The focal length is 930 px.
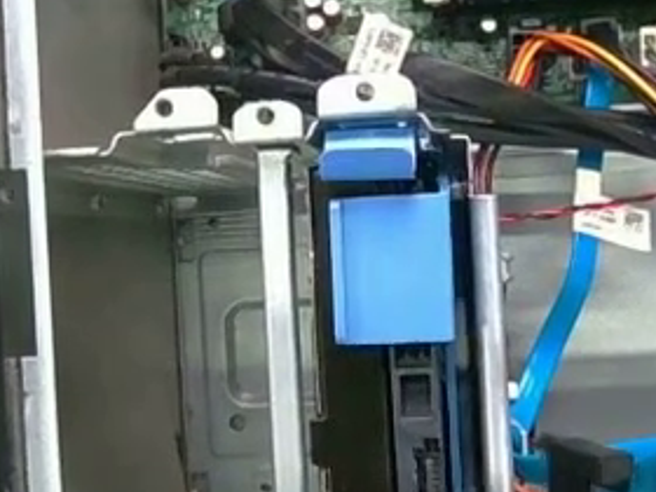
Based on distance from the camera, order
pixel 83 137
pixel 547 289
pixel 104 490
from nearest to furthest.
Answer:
pixel 83 137 < pixel 104 490 < pixel 547 289

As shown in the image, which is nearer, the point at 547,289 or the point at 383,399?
the point at 383,399

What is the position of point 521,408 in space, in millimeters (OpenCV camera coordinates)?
(51, 43, 241)

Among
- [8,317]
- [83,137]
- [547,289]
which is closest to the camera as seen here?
[8,317]

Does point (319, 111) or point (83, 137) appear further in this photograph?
point (83, 137)

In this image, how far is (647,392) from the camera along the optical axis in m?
0.31

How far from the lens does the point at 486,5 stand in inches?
11.51

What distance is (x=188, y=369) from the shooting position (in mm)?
323

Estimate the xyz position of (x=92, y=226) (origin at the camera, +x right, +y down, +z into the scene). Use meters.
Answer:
(-0.060, -0.005, 0.242)

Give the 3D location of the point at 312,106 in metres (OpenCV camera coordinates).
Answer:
(-0.004, -0.037, 0.250)

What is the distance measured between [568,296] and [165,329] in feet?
0.43

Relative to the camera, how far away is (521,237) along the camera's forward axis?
311 millimetres

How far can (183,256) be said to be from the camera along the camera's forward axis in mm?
323

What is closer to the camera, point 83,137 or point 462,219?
point 462,219

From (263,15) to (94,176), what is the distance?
78mm

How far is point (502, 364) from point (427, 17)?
0.519 feet

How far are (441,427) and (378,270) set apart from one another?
31 millimetres

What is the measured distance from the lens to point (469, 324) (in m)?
0.17

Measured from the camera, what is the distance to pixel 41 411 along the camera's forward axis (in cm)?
16.1

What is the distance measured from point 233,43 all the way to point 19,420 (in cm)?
15.4

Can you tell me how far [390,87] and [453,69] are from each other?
0.08 metres

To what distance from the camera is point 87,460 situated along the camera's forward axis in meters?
0.22

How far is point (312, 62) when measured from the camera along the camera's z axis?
24.5 centimetres
